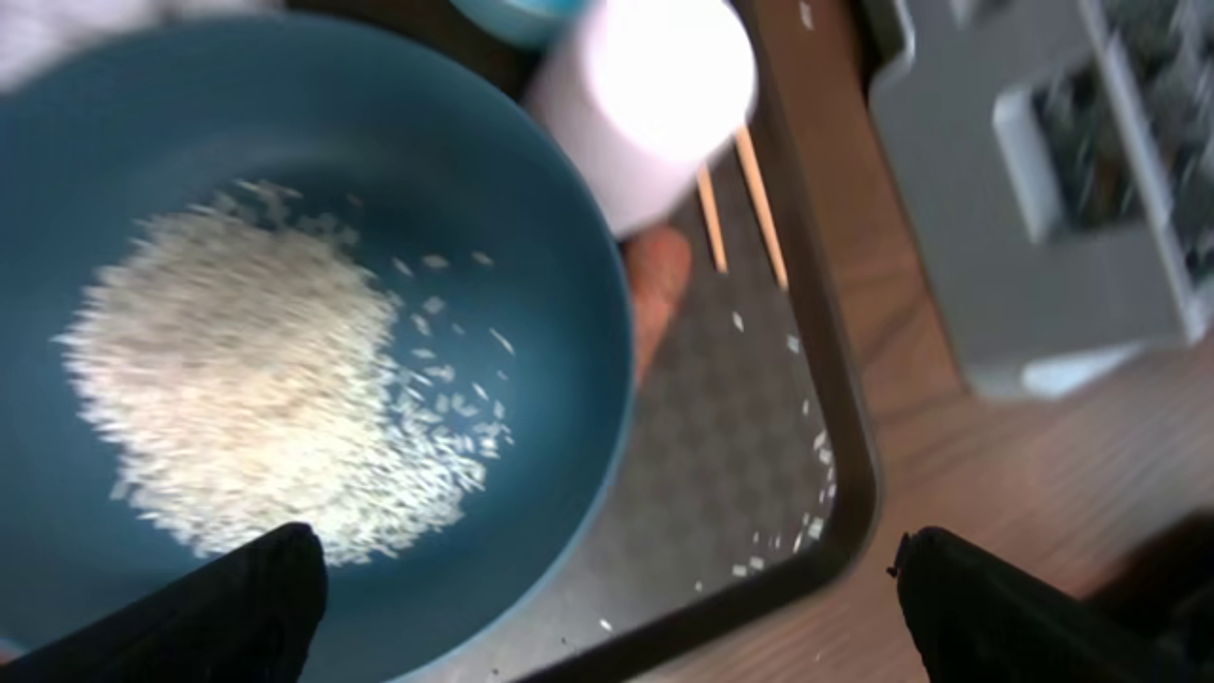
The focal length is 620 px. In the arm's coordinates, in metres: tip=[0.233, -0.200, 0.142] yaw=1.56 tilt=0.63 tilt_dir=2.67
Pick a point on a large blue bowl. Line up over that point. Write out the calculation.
Large blue bowl: at (306, 103)
Going straight down, the gripper lands at: (490, 468)
Gap right in the picture ≈ -0.067 m
Gap up in the picture ≈ 0.125 m
Picture right, in the arm's axes = (cos(yaw), sin(yaw)) = (cos(1.56), sin(1.56)) = (0.011, 1.000)
Picture up, in the arm's axes = (-sin(yaw), cos(yaw)) = (-1.000, 0.011)
Move = gap right * picture right + gap up * picture up = -0.067 * (0.011, 1.000) + 0.125 * (-1.000, 0.011) = (-0.126, -0.066) m
Goal = tip + move = (0.233, -0.200) + (-0.126, -0.066) = (0.107, -0.266) m
Distance to move = sqrt((-0.126)^2 + (-0.066)^2) = 0.142 m
Already lined up (within 0.02 m)? 0.142 >= 0.02, so no
